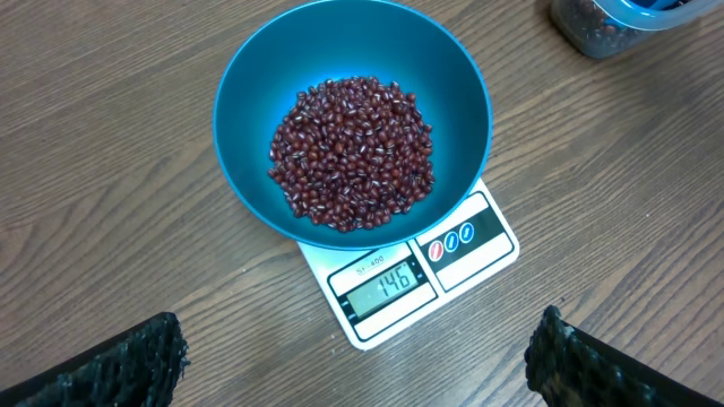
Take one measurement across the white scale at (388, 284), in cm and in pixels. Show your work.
Physical size ≈ 15.2 cm
Opposite edges: (328, 299), (498, 207)
Size in pixels = √((498 - 328)² + (299 - 207)²) = 193 px
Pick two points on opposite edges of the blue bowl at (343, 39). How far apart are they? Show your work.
Physical size ≈ 16.7 cm
Opposite edges: (213, 124), (491, 124)
Size in pixels = 491 - 213 = 278 px
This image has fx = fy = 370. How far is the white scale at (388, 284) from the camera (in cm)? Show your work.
Distance = focal length × physical size / size in pixels = 370 × 15.2 / 193 = 29.1 cm
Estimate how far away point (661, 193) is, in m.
0.32
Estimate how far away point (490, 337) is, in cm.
28.7
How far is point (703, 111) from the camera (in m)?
0.34
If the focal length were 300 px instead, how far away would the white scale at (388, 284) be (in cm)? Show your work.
Distance = focal length × physical size / size in pixels = 300 × 15.2 / 193 = 23.6 cm
